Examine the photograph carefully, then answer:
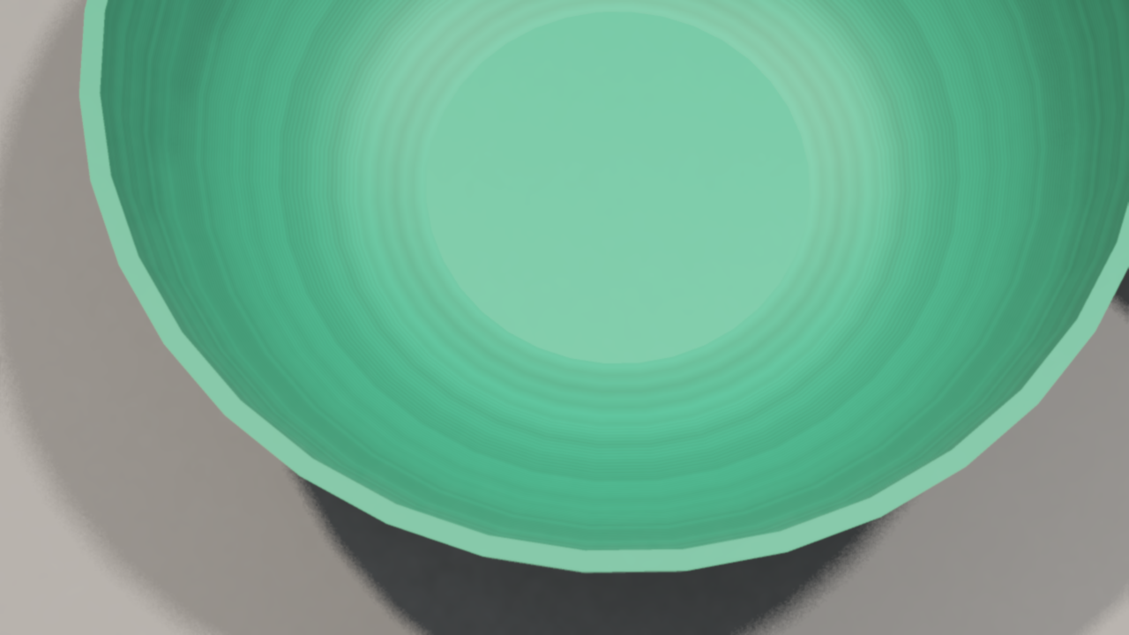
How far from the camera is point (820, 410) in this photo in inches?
14.80

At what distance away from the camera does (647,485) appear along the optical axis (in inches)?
14.51

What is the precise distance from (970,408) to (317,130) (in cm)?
11.8

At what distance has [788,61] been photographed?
1.333 feet

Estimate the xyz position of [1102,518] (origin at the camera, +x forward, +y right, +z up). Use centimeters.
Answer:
(38.3, 8.6, -3.2)

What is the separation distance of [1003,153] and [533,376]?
3.26 inches

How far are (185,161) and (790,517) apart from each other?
109 mm

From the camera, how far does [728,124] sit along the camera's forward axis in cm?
40.3

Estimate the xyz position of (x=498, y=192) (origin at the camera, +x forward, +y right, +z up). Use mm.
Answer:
(399, -11, 21)

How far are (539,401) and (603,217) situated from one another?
3.4cm

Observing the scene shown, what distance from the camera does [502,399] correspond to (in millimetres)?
384

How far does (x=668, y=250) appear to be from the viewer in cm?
39.5

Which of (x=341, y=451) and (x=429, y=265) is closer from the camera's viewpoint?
(x=341, y=451)

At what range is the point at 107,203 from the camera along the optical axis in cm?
34.4

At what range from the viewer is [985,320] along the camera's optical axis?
0.367 m

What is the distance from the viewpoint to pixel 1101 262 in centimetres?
34.3

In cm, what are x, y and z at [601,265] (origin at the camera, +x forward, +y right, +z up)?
(39.4, 0.6, 0.9)

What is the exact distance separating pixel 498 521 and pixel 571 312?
0.052m

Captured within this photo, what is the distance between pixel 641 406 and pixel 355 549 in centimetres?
5.1

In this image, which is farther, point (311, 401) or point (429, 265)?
point (429, 265)
